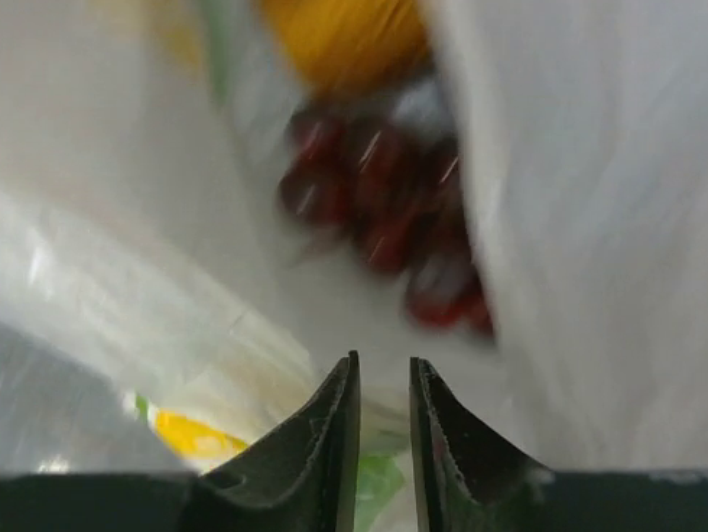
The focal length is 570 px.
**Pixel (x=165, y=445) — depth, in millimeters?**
227

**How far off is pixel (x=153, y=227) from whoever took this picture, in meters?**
0.203

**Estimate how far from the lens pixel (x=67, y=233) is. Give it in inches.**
7.9

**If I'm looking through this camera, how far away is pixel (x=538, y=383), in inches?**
9.7

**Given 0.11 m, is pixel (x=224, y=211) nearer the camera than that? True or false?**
false

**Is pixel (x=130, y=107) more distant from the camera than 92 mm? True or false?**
true

